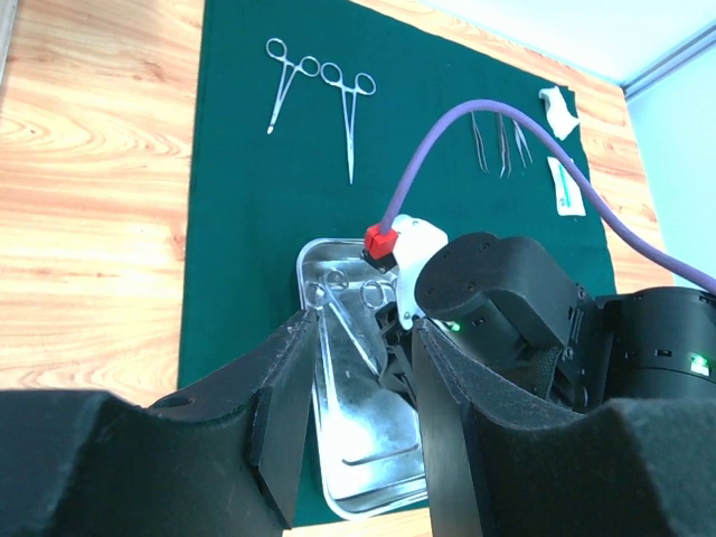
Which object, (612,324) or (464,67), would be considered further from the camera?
(464,67)

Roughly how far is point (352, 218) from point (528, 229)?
0.269 m

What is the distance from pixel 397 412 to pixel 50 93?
0.430 meters

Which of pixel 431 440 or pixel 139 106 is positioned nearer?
pixel 431 440

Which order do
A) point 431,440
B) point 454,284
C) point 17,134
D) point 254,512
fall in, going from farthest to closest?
point 17,134 → point 454,284 → point 431,440 → point 254,512

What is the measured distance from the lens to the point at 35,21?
38.5cm

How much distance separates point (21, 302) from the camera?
1.066ft

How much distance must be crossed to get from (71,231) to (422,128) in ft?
1.340

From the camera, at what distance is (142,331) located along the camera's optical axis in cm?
35.6

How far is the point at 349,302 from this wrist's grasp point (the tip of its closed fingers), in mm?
299

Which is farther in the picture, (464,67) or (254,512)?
(464,67)

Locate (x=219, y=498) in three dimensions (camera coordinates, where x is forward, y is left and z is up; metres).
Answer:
(0.061, 0.020, -0.032)

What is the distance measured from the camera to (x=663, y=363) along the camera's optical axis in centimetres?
20.5

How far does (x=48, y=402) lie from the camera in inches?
1.33

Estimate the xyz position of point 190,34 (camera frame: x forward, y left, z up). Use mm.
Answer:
(452, 182, 250)

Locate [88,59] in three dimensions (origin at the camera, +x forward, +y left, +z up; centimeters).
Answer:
(39.7, 25.4, 19.6)

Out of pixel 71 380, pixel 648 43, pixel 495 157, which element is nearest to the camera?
pixel 71 380

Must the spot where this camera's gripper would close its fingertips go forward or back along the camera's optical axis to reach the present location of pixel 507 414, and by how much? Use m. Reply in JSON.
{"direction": "back", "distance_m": 0.080}

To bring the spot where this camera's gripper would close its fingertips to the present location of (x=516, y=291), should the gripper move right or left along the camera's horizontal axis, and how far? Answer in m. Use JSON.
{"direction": "right", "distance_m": 0.072}

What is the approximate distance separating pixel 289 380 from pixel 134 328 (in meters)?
0.309

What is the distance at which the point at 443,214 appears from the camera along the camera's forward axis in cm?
53.9

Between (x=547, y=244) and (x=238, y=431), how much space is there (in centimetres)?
61.8

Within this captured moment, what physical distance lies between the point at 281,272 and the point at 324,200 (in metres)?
0.096

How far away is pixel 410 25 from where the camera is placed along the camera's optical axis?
61.2 centimetres

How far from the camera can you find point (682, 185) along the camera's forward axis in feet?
2.591

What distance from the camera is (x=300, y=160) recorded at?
46.8 centimetres

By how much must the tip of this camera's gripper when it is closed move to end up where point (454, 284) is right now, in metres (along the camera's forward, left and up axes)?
(0.083, -0.048, 0.012)
